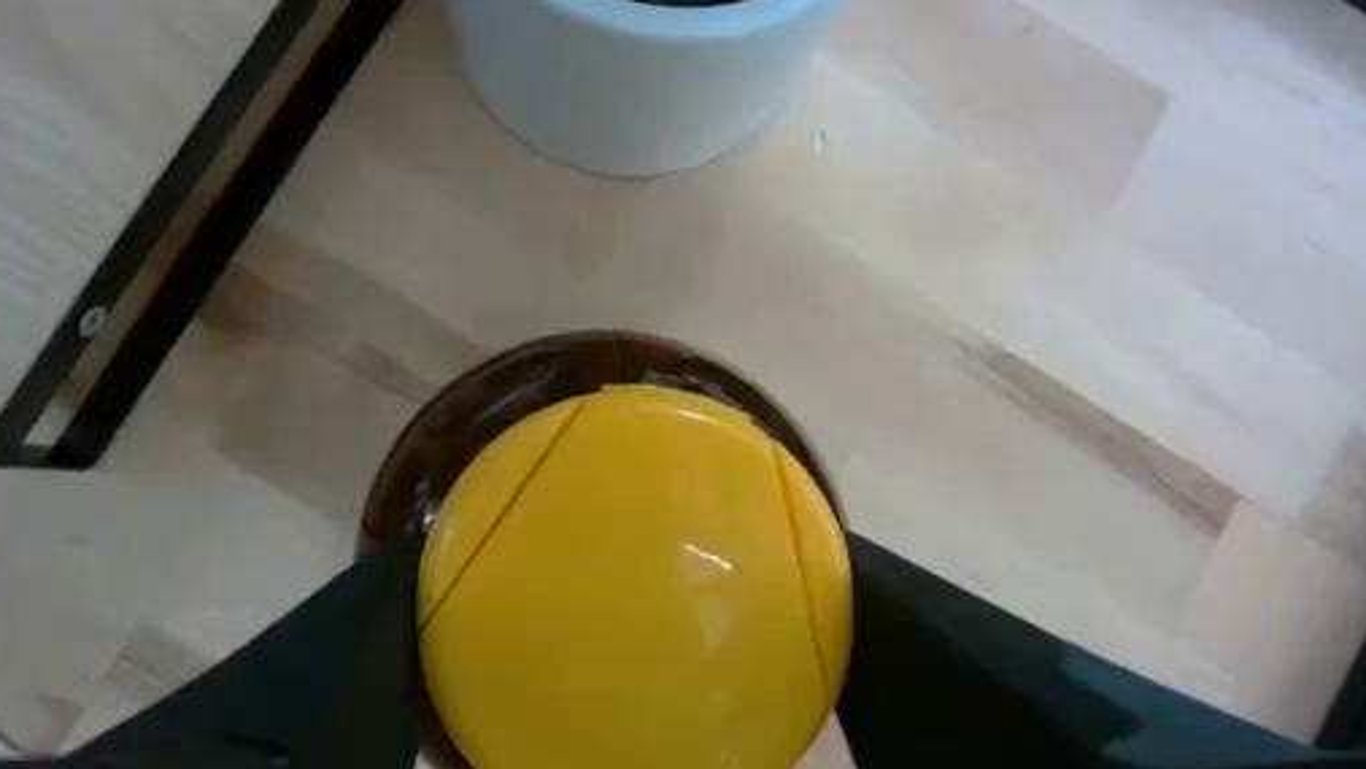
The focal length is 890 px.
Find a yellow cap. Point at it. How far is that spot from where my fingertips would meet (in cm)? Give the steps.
Where the fingertips would meet: pixel (643, 590), depth ≈ 10.9 cm
Yellow cap: pixel (638, 573), depth ≈ 8.8 cm
Ahead = object depth − fingertip depth = 8.8 − 10.9 = -2.1 cm
Right of the fingertips ≈ -0.2 cm
Down from the fingertips ≈ -0.5 cm
Straight-line distance = √(ahead² + right² + down²) = √((-2.1)² + (-0.2)² + (-0.5)²) = 2.2 cm
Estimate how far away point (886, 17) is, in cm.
23.8
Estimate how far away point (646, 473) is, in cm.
9.0
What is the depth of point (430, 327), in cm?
22.8
